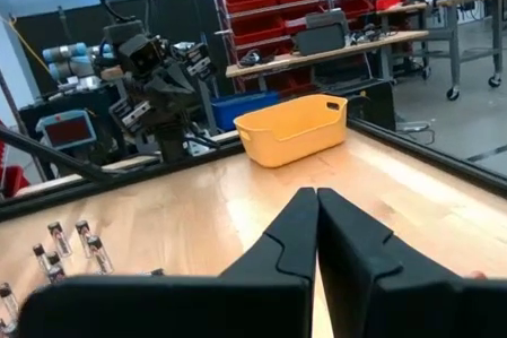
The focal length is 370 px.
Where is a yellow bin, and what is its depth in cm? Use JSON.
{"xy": [298, 122], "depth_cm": 78.7}
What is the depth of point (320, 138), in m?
0.670
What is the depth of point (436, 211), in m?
0.429
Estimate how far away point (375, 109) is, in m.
2.572
